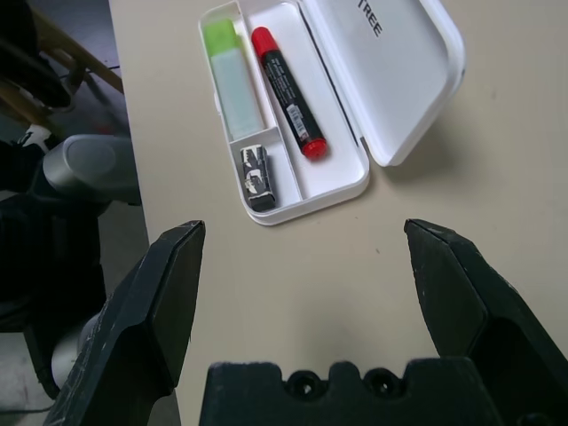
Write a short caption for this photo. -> An open white pencil case holding stationery sits on a pale tabletop in front of a gripper.
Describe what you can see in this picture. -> Between two black gripper fingers is a pale tabletop with an open white case containing a red-and-black marker, a green-capped item and a small worn block, with a dark chair and the floor off to the left.
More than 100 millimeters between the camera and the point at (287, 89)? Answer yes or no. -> Yes
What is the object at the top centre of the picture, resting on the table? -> It is an open white pencil case with a hinged lid.
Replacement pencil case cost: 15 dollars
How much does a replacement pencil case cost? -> A replacement pencil case costs 15 dollars.
